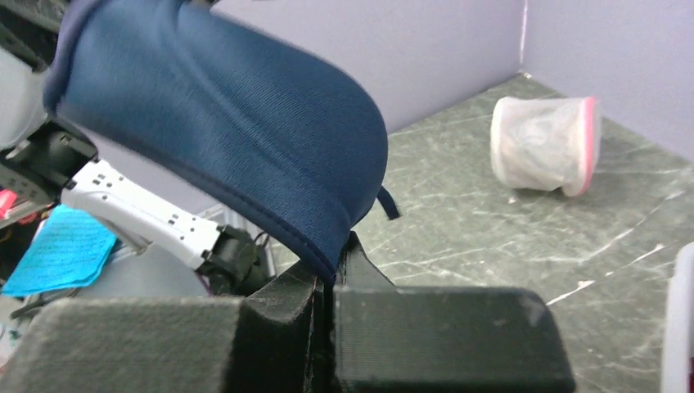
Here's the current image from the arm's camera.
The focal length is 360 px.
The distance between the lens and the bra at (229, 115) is 10.7 cm.
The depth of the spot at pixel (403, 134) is 83.5 cm.
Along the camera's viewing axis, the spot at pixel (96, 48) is 10.6 cm out.
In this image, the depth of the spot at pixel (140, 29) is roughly 10.9 cm.
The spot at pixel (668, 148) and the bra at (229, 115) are 75.8 cm apart.
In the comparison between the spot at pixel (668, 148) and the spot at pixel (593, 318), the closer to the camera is the spot at pixel (593, 318).
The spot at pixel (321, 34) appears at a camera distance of 68.5 cm.
